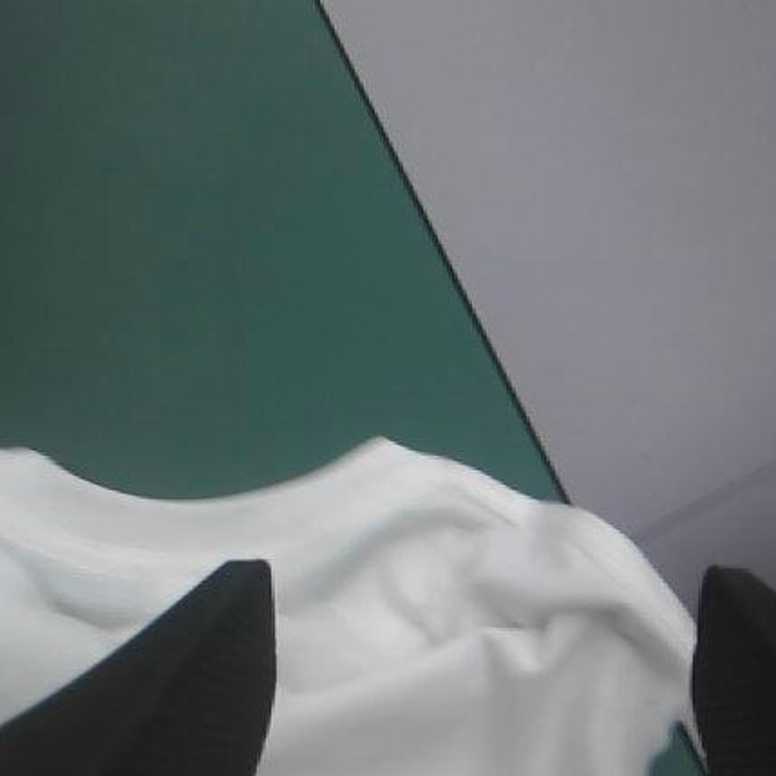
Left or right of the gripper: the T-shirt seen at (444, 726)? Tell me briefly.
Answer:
Left.
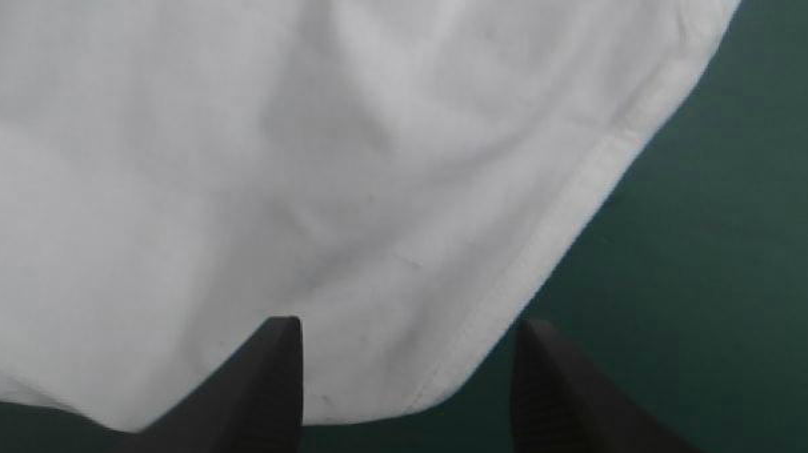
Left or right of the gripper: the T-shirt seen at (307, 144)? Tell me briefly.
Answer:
Left.
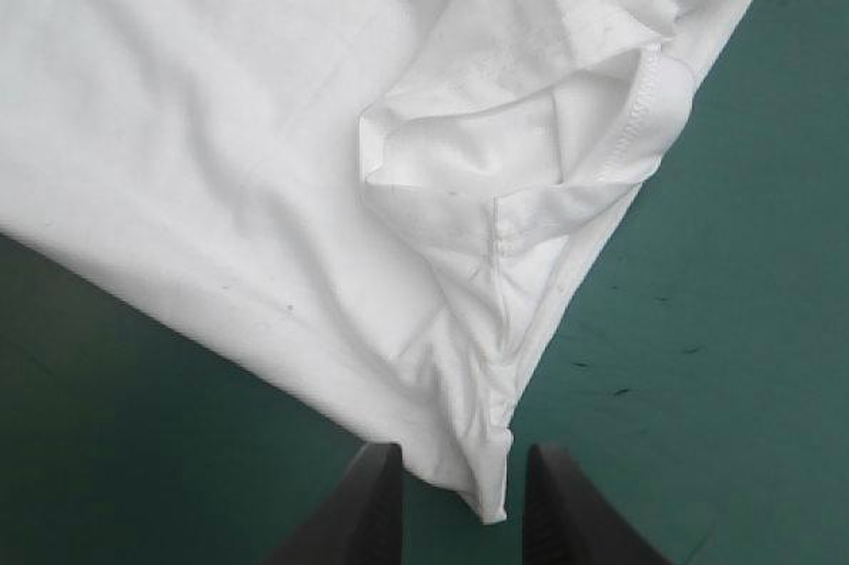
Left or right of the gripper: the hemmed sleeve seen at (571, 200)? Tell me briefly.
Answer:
Right.
